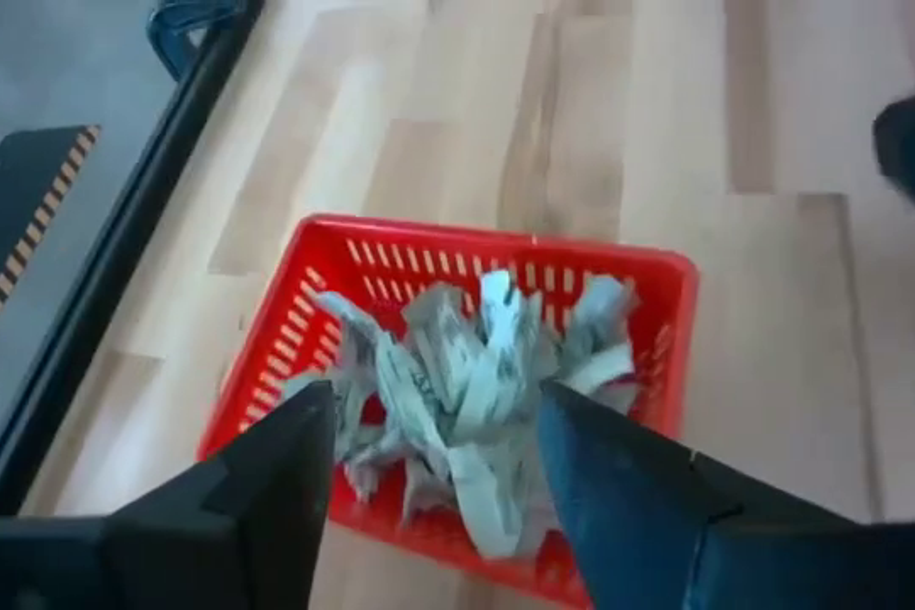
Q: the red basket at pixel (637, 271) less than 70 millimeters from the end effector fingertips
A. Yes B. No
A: B.
